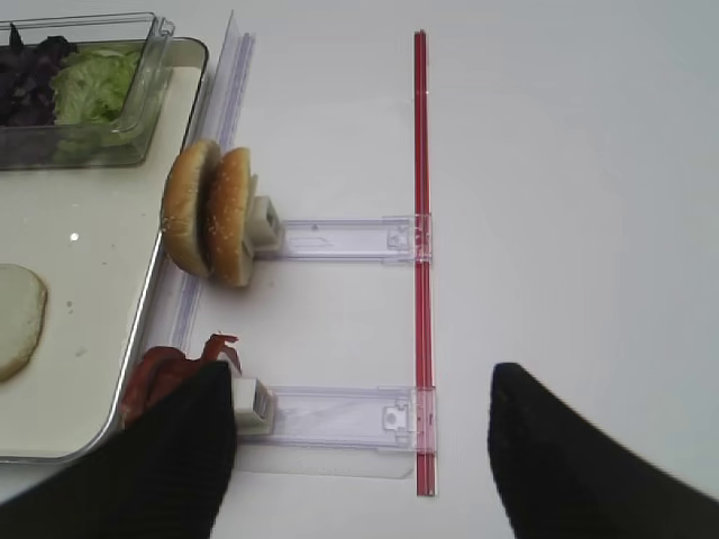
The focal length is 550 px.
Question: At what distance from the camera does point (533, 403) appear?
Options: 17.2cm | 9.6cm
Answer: 9.6cm

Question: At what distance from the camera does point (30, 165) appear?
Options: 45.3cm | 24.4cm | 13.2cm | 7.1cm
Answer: 45.3cm

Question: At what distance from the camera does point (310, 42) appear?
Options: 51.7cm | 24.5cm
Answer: 51.7cm

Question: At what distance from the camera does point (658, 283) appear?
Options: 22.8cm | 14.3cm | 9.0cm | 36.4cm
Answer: 36.4cm

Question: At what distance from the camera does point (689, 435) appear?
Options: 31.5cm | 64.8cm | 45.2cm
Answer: 31.5cm

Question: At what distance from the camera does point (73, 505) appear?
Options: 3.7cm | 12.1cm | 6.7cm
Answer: 6.7cm

